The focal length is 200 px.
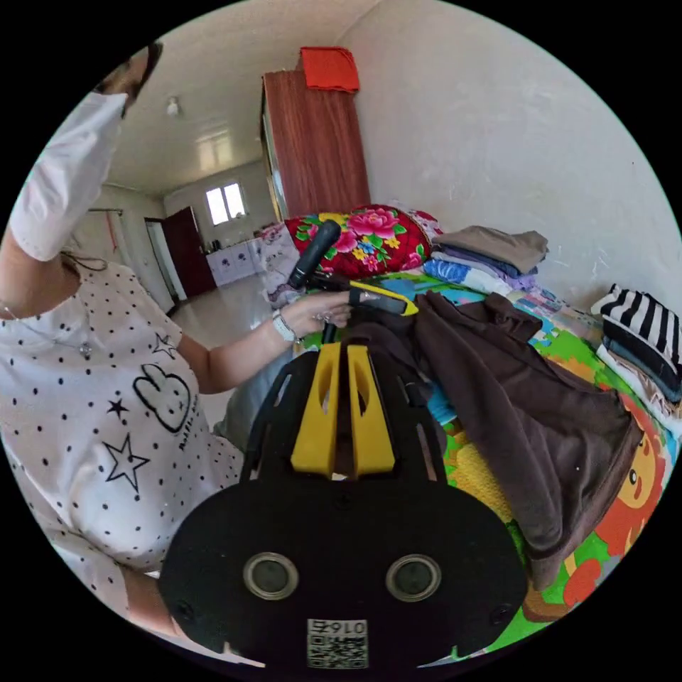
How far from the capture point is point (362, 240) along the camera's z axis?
91.7cm

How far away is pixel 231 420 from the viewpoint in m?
0.48

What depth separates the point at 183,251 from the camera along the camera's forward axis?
3393 millimetres

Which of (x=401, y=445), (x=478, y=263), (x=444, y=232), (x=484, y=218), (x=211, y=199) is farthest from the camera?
(x=211, y=199)

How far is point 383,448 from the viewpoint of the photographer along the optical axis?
63 millimetres

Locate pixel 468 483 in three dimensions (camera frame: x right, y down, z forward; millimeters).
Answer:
(156, 171, 189)

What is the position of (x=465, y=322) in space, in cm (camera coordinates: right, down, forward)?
(28.5, -5.9, 42.0)

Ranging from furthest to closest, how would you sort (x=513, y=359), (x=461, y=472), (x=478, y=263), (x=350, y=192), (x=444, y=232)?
(x=350, y=192) > (x=444, y=232) > (x=478, y=263) > (x=513, y=359) > (x=461, y=472)

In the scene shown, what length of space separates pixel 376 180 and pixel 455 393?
5.863ft

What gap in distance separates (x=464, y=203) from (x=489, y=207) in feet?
0.52

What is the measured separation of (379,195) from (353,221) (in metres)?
0.69

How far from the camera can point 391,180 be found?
1181 millimetres

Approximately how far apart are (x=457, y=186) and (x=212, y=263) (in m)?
4.87

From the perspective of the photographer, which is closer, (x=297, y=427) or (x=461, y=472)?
(x=297, y=427)

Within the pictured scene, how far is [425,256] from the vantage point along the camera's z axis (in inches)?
37.70

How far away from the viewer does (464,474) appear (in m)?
0.20

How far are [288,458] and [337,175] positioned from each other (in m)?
1.86

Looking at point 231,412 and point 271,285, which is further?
point 271,285

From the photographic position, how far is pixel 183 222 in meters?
3.10

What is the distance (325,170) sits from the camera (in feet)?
3.99

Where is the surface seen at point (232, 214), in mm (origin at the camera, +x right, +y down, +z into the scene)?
(-2623, -3104, 3678)

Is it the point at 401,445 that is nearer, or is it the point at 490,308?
the point at 401,445

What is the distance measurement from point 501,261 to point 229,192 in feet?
17.86
